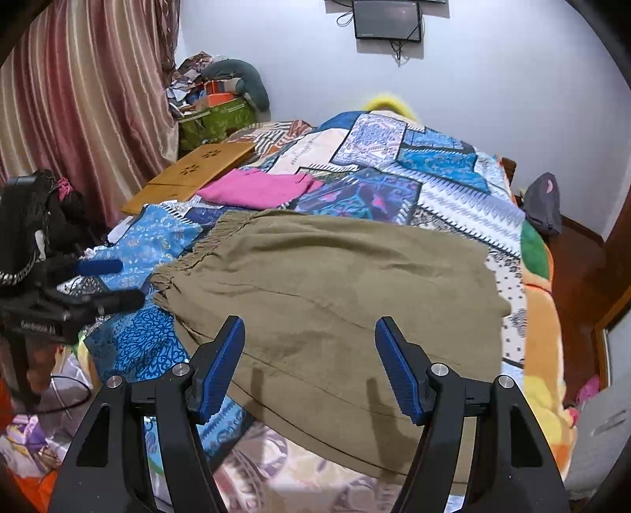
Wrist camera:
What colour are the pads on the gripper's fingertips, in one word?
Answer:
Blue
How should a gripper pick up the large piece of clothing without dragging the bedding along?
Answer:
Pinch only the garment's fabric at an edge and lift it slowly.
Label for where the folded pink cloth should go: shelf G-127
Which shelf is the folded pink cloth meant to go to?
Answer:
Shelf G-127
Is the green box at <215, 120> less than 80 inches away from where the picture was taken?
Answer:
yes
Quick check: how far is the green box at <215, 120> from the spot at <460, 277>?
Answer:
65.7 inches
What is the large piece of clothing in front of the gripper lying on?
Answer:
A patchwork bedspread
